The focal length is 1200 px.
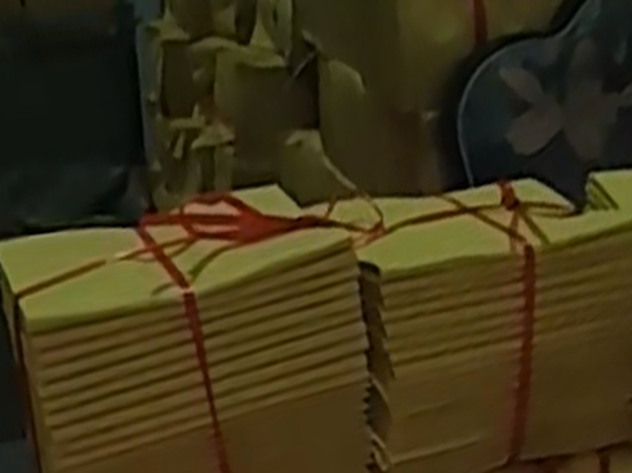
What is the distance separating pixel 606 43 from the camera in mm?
1257

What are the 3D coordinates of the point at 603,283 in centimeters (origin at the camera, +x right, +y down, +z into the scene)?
(15.1, 2.5, 62.4)

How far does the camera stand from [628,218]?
0.640 meters

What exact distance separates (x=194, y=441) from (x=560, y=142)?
0.801 m

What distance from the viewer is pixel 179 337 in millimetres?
558

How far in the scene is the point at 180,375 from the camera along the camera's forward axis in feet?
1.857

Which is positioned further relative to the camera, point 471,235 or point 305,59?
point 305,59

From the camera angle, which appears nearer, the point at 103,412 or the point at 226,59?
the point at 103,412

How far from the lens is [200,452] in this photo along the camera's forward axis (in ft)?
1.909

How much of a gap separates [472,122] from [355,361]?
0.679 meters

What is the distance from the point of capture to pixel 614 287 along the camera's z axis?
0.629 m

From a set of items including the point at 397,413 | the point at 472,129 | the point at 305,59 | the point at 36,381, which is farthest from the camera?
the point at 305,59

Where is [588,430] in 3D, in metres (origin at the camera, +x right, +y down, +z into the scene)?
(0.148, 0.106, 0.645)

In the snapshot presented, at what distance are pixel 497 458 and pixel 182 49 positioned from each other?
147.3 centimetres

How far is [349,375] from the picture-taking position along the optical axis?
594mm

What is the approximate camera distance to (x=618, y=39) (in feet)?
4.137

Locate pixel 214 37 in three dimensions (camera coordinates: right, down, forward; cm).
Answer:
(-16.0, -31.4, 191.0)

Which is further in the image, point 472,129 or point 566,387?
point 472,129

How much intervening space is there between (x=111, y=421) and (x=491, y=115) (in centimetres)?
73.2

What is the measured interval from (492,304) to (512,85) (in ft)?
2.162

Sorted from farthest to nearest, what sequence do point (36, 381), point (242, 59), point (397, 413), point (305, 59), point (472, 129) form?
point (242, 59)
point (305, 59)
point (472, 129)
point (397, 413)
point (36, 381)

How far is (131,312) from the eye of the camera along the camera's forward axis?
0.549 metres

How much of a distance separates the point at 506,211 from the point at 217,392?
18.9 cm
